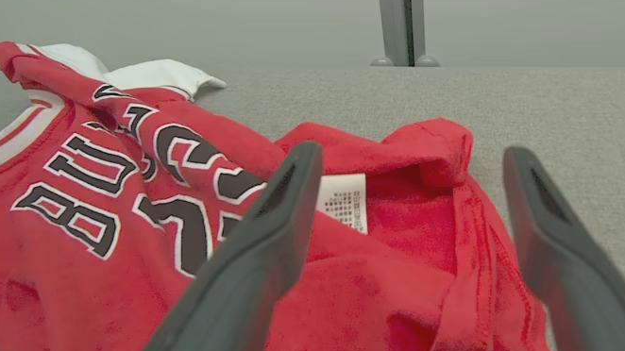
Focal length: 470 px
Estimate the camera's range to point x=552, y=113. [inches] Roughly 11.5 inches.
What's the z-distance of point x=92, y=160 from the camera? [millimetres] I'd estimate 289 millimetres.
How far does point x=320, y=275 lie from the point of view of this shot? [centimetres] That's 19.4 centimetres.
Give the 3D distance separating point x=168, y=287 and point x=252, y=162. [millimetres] Roughly 68 millimetres in a straight line.
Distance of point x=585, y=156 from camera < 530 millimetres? yes
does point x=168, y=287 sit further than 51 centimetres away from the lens no
